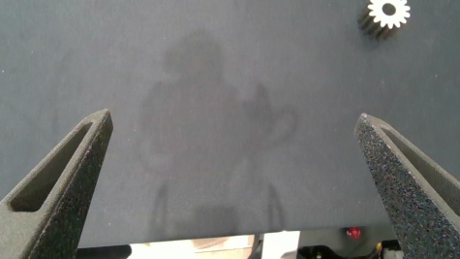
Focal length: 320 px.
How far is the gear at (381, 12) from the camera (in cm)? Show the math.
Actual size ≈ 3.7 cm
Edge pixels: (369, 5), (400, 24)
Size in pixels = √((400 - 369)² + (24 - 5)²) = 36 px
Depth = focal length × actual size / size in pixels = 320 × 3.7 / 36 = 32.9 cm
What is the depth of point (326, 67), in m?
0.336
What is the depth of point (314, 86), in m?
0.332
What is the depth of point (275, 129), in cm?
32.4
